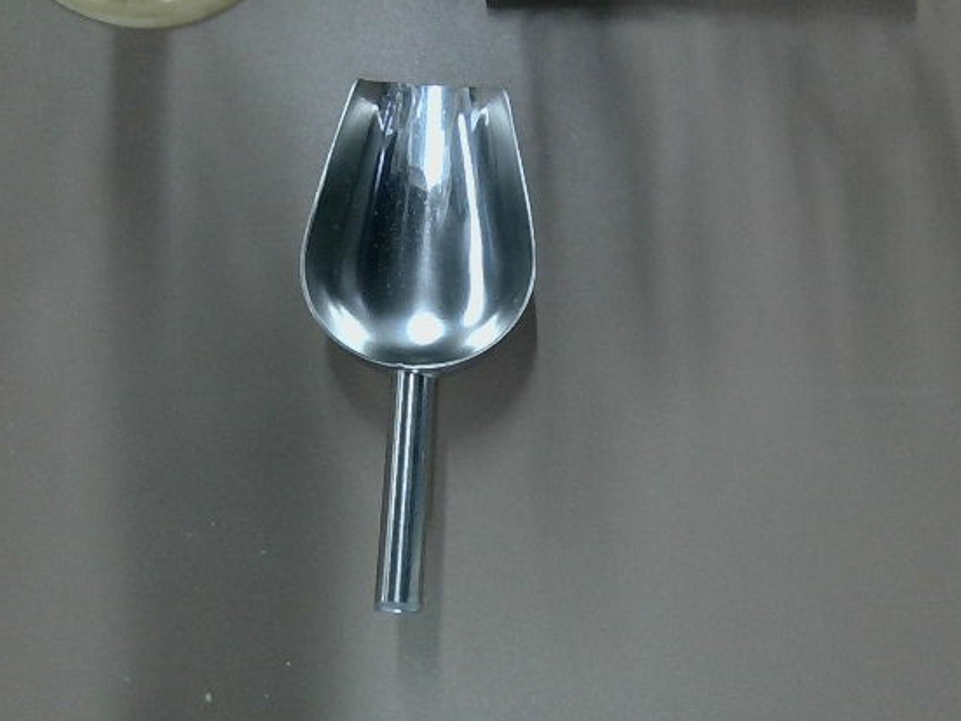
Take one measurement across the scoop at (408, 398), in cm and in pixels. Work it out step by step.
Real span ≈ 23.0 cm
Edge pixels: (395, 611), (429, 85)
Apparent span = √((429 − 395)² + (611 − 85)²) = 527 px
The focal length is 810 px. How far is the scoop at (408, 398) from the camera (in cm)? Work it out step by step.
Distance from the camera = focal length × real span ÷ apparent span = 810 × 23.0 ÷ 527 = 35.4 cm
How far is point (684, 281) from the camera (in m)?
0.38
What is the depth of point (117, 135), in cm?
37.5
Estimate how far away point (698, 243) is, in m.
0.38
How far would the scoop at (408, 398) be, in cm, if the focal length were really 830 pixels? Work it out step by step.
Distance from the camera = focal length × real span ÷ apparent span = 830 × 23.0 ÷ 527 = 36.2 cm
